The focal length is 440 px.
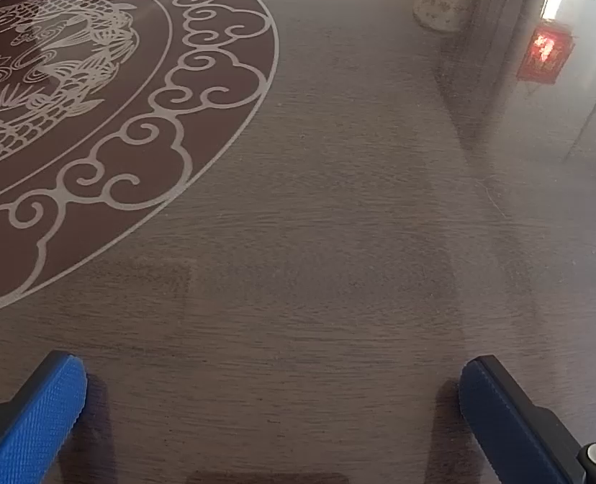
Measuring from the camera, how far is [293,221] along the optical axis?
14.4cm

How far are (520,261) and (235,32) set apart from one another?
17.5 cm

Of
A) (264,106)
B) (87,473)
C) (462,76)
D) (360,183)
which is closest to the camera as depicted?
(87,473)

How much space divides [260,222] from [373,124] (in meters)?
0.068

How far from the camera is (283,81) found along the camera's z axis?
0.188 m

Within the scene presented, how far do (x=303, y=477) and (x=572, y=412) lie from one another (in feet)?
0.275

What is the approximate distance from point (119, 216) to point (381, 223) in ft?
0.289

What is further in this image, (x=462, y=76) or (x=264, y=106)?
(x=462, y=76)

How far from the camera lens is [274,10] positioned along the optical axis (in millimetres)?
229

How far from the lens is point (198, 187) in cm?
15.0

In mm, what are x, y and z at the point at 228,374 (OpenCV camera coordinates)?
(-18, 36, 114)

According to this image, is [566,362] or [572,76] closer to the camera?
[566,362]

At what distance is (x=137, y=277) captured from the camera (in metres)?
0.129

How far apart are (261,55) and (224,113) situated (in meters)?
0.048

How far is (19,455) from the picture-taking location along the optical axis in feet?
0.225

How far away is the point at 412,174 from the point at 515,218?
4.3 centimetres

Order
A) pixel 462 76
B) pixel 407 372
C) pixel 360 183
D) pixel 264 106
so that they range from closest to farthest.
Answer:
pixel 407 372 < pixel 360 183 < pixel 264 106 < pixel 462 76

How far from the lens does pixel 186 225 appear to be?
14.1 centimetres

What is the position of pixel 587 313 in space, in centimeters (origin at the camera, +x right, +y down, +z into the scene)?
(10.2, 2.6, 13.0)

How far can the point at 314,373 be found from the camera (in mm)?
116

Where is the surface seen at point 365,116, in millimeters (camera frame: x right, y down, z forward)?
(28, -52, 177)

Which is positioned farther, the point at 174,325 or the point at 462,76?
the point at 462,76

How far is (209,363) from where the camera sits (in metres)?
0.116
